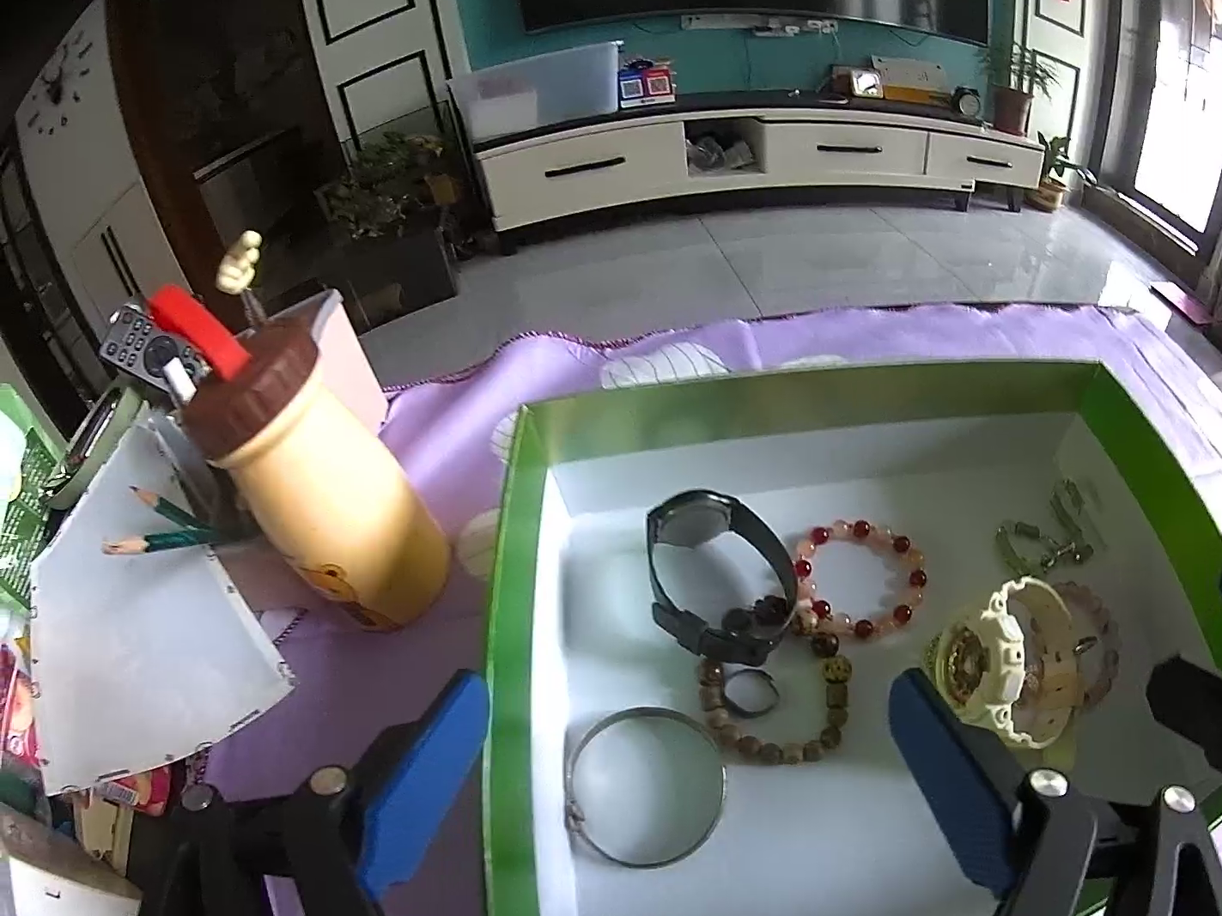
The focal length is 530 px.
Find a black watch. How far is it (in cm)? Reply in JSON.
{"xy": [689, 518], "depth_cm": 21.5}
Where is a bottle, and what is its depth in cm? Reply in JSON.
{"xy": [326, 491], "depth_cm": 16.4}
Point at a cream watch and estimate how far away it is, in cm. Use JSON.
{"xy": [975, 662], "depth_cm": 16.2}
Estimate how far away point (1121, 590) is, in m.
0.195
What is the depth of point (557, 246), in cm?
145.2
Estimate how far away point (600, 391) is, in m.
0.193
